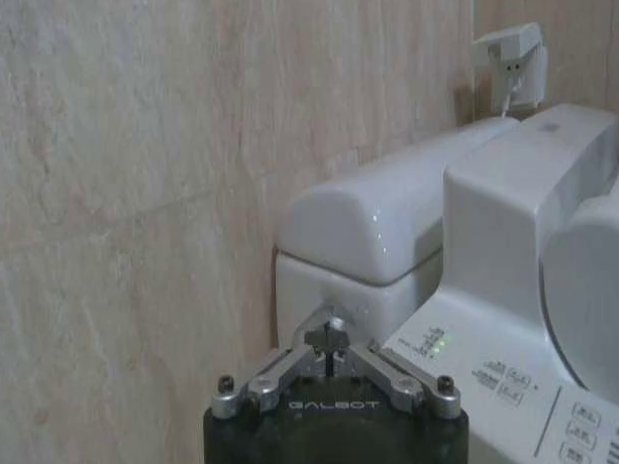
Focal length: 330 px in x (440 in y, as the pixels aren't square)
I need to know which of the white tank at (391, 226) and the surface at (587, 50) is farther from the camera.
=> The surface at (587, 50).
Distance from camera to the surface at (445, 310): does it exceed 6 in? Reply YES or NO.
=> YES.
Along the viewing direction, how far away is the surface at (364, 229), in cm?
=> About 28.3 cm.
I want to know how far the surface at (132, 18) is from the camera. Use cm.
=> About 29.4 cm.
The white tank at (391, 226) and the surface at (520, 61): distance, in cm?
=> About 63.3 cm.
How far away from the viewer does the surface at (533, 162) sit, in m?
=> About 0.252 m.
